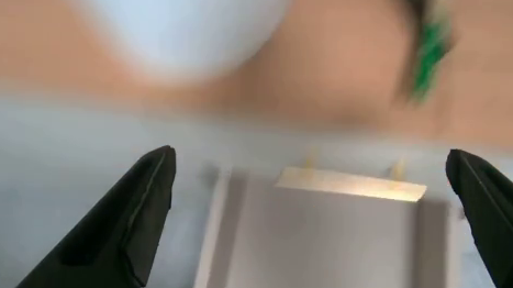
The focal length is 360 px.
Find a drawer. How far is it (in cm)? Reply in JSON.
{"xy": [326, 284], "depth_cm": 63.7}
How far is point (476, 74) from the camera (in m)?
0.280
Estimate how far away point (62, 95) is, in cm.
28.1
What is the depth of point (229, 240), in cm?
59.6
